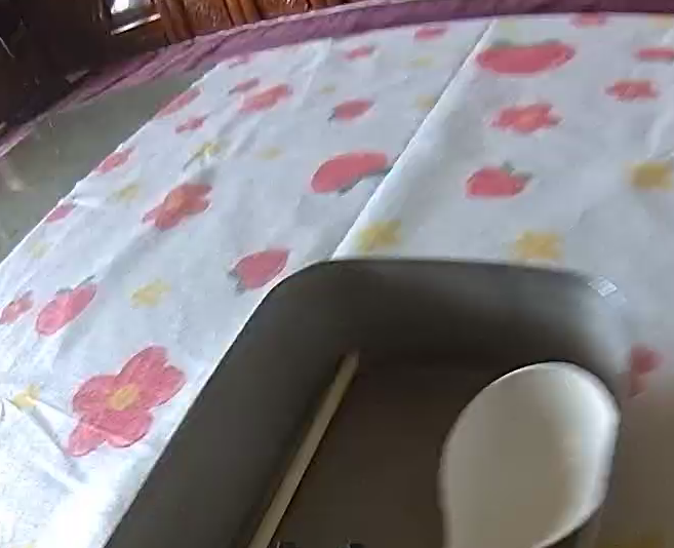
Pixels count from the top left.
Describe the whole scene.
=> A grey container with rounded corners sits on a white cloth printed with red flowers, fruit shapes and small yellow flowers. A thin pale stick and a white spoon-like utensil are at the container. Purple fabric and dark brown carved wood can be seen at the far edge.
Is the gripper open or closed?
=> The gripper can't be seen clearly enough in this photo to tell.
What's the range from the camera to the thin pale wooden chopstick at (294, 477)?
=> ~0.22 metres
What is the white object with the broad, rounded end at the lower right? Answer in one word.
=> Spoon
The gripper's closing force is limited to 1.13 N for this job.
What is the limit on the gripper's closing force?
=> 1.13 N
